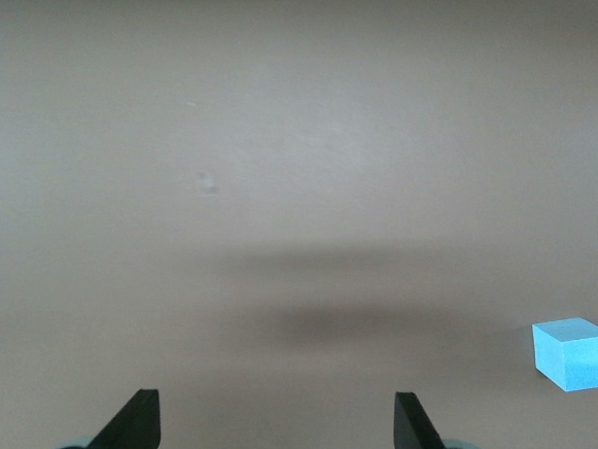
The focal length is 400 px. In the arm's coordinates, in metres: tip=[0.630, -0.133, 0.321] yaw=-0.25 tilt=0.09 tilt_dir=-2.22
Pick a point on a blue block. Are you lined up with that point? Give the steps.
Blue block: at (573, 349)
Spot straight below the gripper: (304, 253)
Gap right in the picture: about 0.302 m
Gap up in the picture: about -0.106 m
Picture right, in the arm's axes = (cos(yaw), sin(yaw)) = (cos(-0.25), sin(-0.25)) = (0.969, -0.247)
Picture up, in the arm's axes = (-sin(yaw), cos(yaw)) = (0.247, 0.969)
Move = gap right * picture right + gap up * picture up = 0.302 * (0.969, -0.247) + (-0.106) * (0.247, 0.969) = (0.266, -0.177) m
New position = tip + move = (0.630, -0.133) + (0.266, -0.177) = (0.896, -0.310) m
Length of the move = sqrt(0.266^2 + (-0.177)^2) = 0.320 m
Lined up (within 0.02 m)? 0.320 >= 0.02, so no
